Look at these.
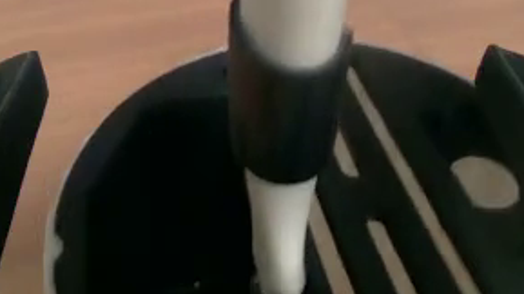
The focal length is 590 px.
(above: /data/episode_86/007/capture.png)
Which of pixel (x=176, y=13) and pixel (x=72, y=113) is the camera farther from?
pixel (x=176, y=13)

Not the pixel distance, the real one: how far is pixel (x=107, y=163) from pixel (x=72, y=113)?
301 mm

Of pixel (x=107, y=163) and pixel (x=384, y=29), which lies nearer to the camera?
pixel (x=107, y=163)

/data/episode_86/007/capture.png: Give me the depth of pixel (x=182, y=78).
196 mm

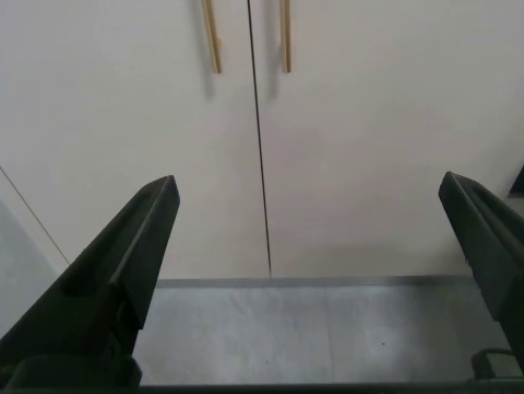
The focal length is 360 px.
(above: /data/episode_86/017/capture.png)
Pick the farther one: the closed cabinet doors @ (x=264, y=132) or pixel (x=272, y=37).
the closed cabinet doors @ (x=264, y=132)

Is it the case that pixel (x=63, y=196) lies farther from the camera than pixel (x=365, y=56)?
yes

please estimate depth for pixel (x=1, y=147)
527 mm

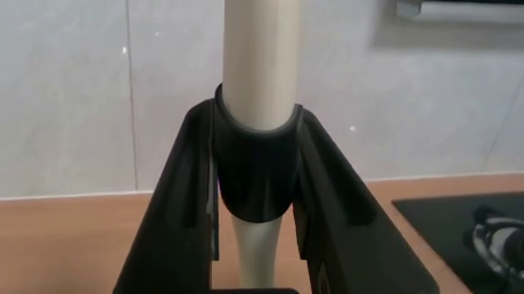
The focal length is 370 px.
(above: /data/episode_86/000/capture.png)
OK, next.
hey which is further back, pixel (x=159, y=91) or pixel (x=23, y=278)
pixel (x=159, y=91)

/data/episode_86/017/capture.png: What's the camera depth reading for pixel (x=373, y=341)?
747 mm

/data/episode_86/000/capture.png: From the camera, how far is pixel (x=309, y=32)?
651 mm

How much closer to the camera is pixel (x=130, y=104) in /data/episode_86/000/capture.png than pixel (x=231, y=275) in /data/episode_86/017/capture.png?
110 mm

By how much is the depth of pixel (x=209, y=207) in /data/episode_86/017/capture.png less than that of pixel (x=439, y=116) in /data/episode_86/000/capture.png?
252 mm

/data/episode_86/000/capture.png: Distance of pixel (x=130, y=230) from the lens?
602 mm

